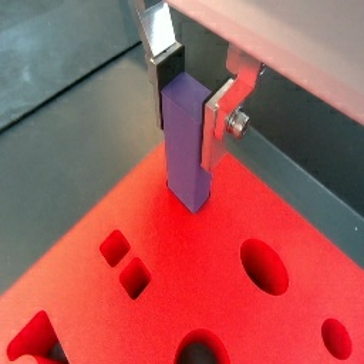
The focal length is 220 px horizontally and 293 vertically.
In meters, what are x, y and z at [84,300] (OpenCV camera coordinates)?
(-0.064, 0.061, 0.151)

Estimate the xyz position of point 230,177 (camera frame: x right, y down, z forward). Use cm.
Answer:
(4.7, -0.3, 19.6)

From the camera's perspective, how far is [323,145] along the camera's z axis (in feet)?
0.777

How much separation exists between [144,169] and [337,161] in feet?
0.660

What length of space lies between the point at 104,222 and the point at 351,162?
0.243m

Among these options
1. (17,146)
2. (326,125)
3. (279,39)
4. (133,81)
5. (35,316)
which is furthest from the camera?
(133,81)

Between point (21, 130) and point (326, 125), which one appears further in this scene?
point (21, 130)

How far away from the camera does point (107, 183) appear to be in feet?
0.829

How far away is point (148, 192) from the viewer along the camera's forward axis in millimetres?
189

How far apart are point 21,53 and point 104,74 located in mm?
108

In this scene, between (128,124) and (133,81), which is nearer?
(128,124)

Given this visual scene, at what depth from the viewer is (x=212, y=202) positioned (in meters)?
0.184

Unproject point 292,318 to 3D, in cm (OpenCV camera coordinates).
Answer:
(7.5, 6.7, 14.5)

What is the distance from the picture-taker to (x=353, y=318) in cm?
14.5

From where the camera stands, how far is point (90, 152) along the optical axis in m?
0.273

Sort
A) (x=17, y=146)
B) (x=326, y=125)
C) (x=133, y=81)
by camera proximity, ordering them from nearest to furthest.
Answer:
(x=326, y=125), (x=17, y=146), (x=133, y=81)

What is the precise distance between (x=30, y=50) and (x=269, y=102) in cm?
32.2

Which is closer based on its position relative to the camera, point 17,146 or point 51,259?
point 51,259

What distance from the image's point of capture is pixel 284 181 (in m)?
0.252

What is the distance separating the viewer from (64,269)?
0.160 m

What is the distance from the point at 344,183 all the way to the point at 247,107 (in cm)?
12.5

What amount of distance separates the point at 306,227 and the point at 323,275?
0.028 meters

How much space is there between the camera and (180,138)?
0.465ft
